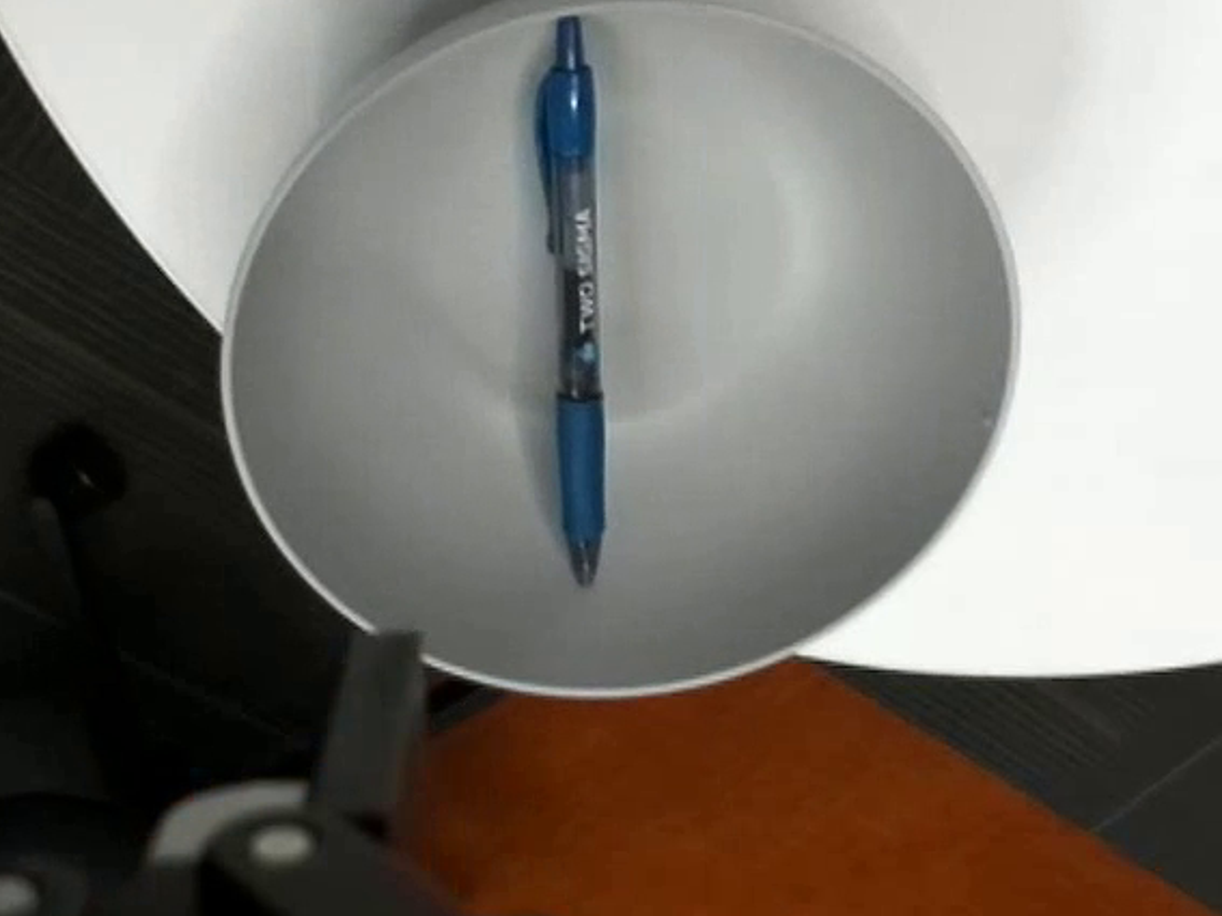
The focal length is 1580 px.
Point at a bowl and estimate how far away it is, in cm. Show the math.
Position in the image: (826, 361)
Edges: (501, 686), (733, 6)
Span in the image = √((733 − 501)² + (686 − 6)²) = 718 px
Actual span ≈ 16.7 cm
Distance from the camera = focal length × actual span / span in the image = 1580 × 16.7 / 718 = 36.7 cm
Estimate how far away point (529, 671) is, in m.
0.39
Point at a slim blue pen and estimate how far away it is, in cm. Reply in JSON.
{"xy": [578, 304], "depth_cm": 39.5}
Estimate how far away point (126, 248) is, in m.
1.12
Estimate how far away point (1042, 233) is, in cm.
41.8
